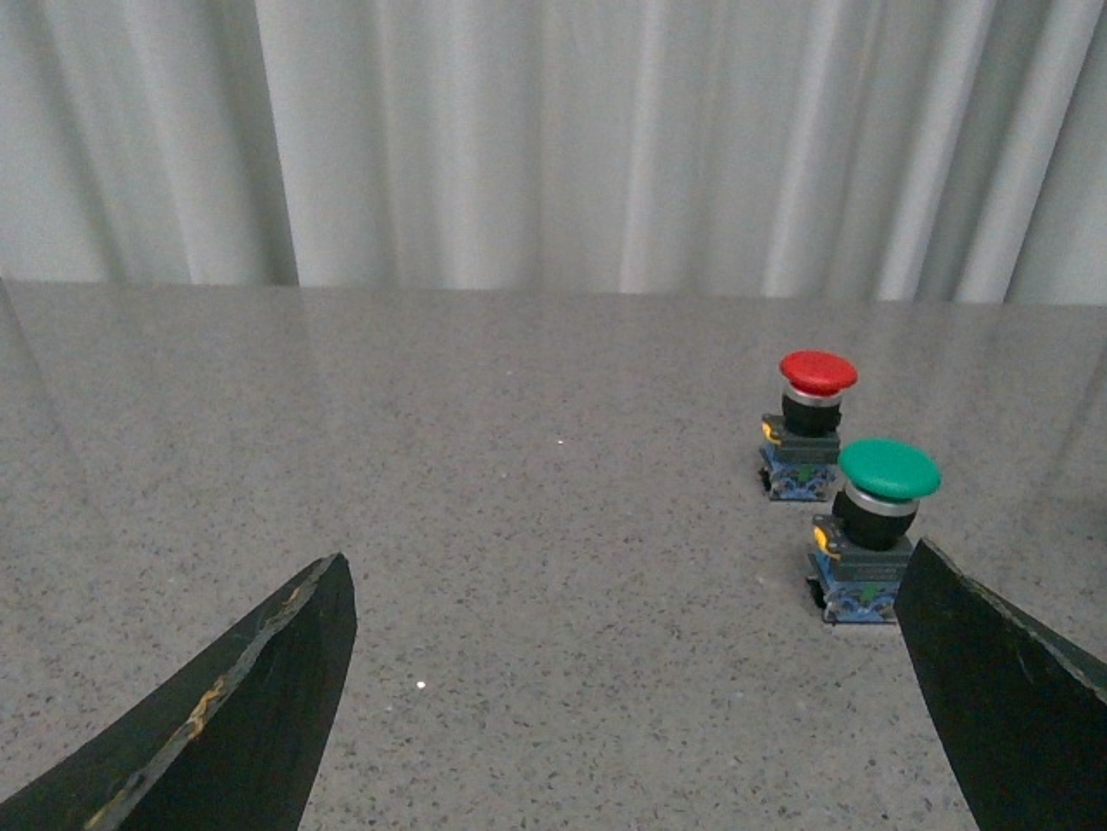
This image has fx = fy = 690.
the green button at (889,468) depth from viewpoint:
265mm
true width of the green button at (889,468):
36mm
